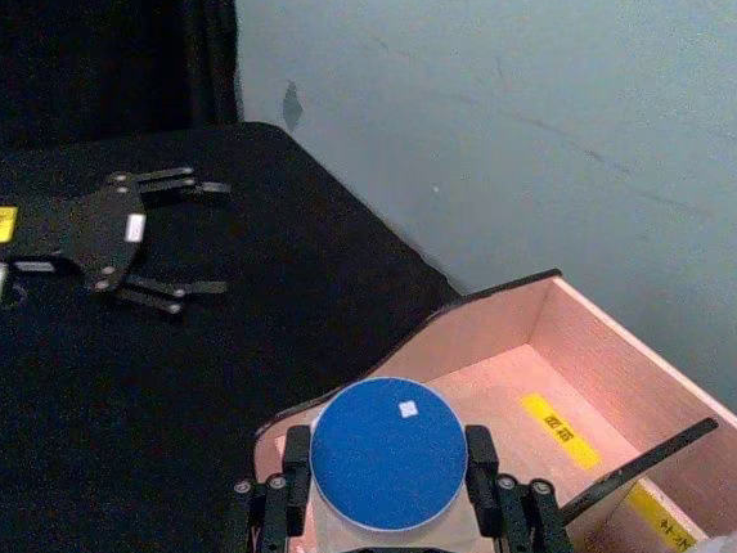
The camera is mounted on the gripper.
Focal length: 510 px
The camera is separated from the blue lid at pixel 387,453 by 149 mm.
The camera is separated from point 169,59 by 824 mm.
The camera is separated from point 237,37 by 849 mm.
